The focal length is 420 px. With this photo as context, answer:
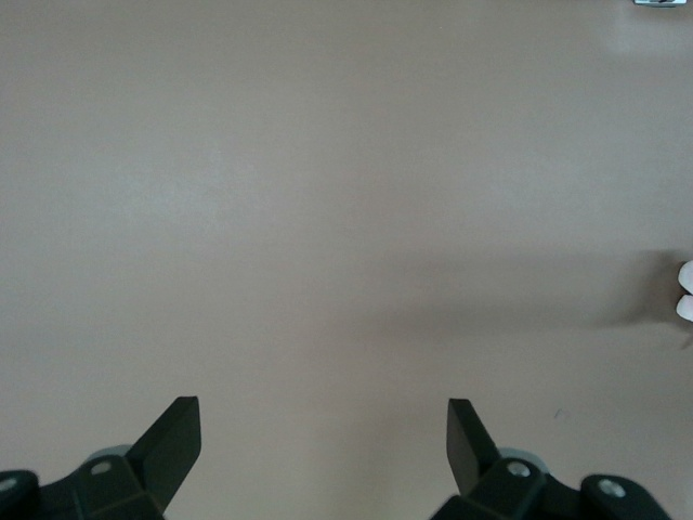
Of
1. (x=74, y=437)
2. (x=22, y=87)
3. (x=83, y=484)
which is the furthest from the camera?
(x=74, y=437)

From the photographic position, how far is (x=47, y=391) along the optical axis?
63.5cm

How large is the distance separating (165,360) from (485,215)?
54.3cm

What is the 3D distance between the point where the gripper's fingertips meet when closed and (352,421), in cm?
54.1

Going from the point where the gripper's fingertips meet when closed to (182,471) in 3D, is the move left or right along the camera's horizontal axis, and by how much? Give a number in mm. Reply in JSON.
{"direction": "left", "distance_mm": 44}

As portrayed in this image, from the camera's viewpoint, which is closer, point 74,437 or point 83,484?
point 83,484

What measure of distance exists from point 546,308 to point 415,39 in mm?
462

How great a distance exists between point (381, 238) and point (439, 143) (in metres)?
0.168

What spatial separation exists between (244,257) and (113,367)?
10.41 inches

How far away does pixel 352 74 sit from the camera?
2.026 feet

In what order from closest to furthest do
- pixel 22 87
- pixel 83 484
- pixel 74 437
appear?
pixel 83 484
pixel 22 87
pixel 74 437

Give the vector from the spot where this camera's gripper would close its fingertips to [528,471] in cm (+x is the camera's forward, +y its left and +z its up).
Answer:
(-6.2, -5.5, 1.1)

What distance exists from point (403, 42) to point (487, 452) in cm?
63.1

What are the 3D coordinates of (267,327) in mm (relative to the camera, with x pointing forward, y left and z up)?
(648, 126, -97)

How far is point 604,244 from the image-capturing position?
0.667 metres

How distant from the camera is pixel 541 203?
654 millimetres

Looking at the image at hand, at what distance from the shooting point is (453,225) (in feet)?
2.130

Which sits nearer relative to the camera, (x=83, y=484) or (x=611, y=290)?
(x=83, y=484)

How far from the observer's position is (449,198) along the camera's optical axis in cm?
64.5

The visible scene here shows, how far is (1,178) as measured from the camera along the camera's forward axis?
60.1cm

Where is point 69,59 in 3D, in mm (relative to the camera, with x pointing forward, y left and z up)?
(592, 398, 292)

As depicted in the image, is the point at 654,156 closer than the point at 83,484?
No

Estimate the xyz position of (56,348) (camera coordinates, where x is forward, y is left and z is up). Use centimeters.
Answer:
(63.0, 44.4, -12.7)

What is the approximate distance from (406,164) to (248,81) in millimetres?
262

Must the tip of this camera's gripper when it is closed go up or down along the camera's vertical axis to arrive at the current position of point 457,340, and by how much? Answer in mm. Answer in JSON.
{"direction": "down", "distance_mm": 59}

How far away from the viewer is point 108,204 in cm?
61.4

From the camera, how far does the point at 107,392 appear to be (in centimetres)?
64.2
